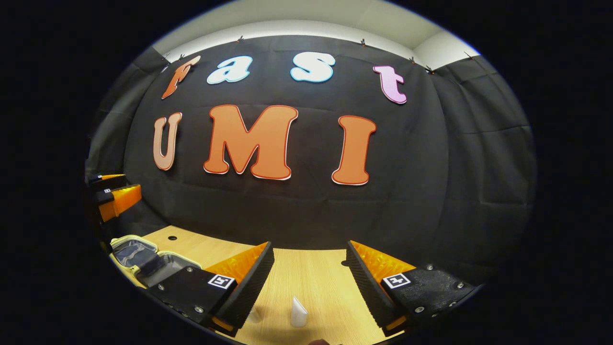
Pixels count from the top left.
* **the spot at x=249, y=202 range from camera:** 22 in.
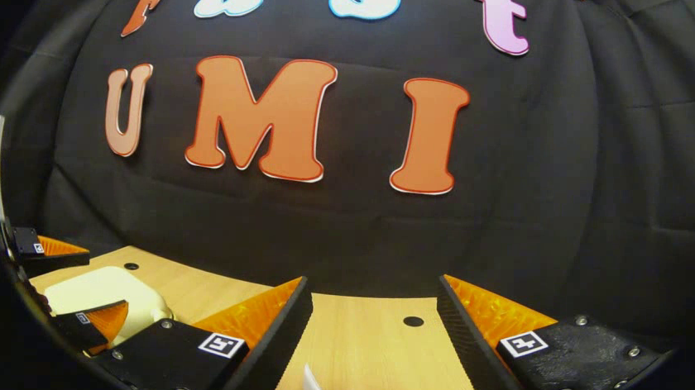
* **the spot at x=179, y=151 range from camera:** 22 in.
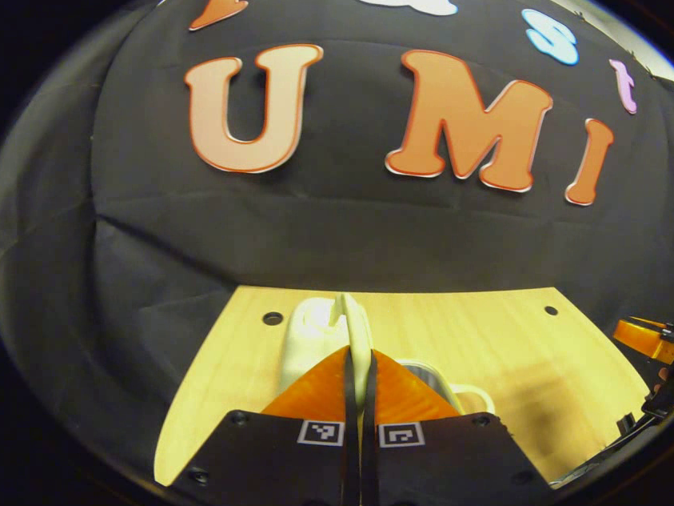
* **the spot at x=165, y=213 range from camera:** 23 in.
